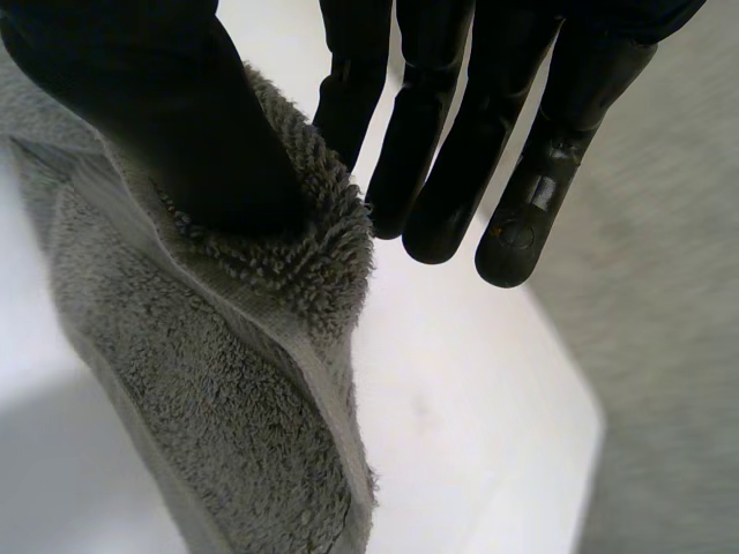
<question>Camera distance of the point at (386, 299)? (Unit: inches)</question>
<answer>18.4</answer>
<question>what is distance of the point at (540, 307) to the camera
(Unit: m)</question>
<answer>0.737</answer>
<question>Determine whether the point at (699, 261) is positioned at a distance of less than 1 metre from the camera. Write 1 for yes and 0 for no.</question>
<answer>1</answer>
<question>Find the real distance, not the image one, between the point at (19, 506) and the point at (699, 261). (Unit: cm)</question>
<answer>73.2</answer>
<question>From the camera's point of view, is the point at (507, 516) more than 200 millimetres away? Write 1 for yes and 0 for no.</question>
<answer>1</answer>
